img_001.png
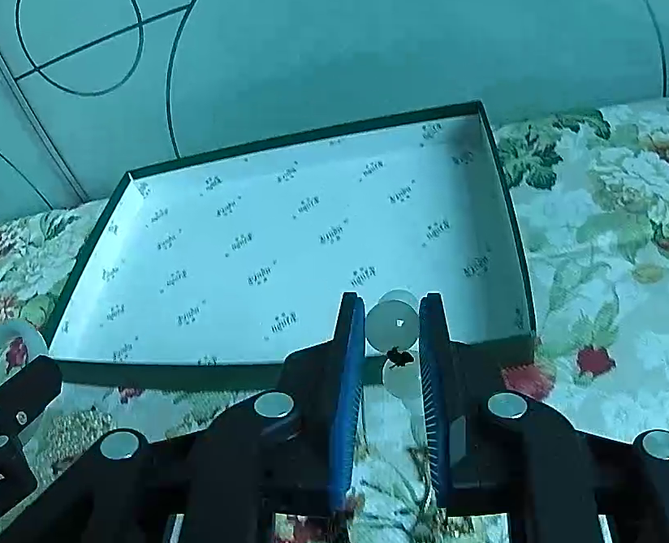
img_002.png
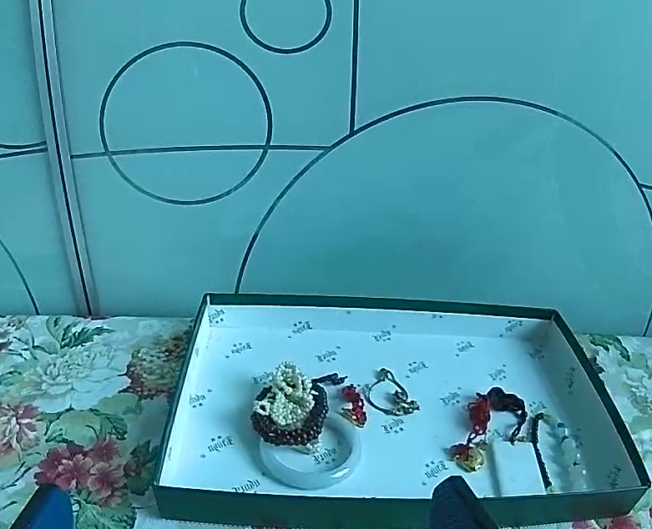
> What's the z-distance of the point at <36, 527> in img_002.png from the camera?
It's roughly 81 mm from the lens.
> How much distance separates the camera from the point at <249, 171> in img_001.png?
Roughly 432 mm.
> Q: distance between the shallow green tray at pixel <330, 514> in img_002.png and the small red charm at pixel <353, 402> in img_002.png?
Somewhere around 104 mm.
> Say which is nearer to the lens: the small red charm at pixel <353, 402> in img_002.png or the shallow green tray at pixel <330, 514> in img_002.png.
The shallow green tray is nearer.
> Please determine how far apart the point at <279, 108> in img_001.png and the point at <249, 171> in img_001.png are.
I'd say 70 mm.
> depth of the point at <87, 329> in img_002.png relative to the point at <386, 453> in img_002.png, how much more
The gap is 104 mm.
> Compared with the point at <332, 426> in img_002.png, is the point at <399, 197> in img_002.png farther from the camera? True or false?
True.
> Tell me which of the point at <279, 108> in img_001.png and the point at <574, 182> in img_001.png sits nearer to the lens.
The point at <574, 182> in img_001.png is closest.
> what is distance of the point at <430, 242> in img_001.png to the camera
That's 331 mm.
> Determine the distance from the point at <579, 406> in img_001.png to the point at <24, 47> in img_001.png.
My estimate is 563 mm.
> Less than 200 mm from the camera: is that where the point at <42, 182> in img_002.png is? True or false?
False.
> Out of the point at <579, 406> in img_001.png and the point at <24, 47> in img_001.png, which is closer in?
The point at <579, 406> in img_001.png is closer.
